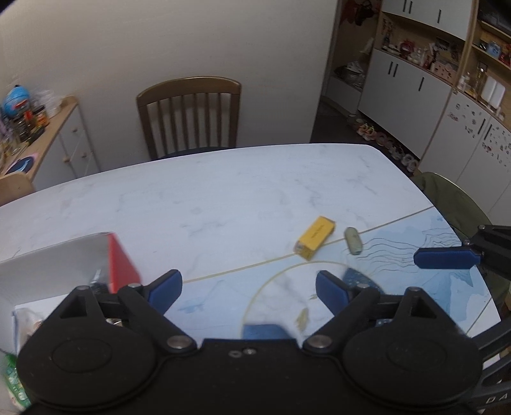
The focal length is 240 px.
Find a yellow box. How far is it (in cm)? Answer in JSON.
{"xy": [315, 236], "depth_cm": 35.4}
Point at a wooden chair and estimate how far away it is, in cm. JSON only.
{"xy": [189, 118], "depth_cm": 100.3}
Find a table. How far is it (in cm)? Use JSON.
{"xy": [224, 192], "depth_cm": 44.7}
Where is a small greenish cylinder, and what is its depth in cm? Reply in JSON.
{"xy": [353, 241], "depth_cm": 37.1}
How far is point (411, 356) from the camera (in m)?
0.043
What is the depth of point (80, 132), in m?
0.794
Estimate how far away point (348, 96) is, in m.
2.369
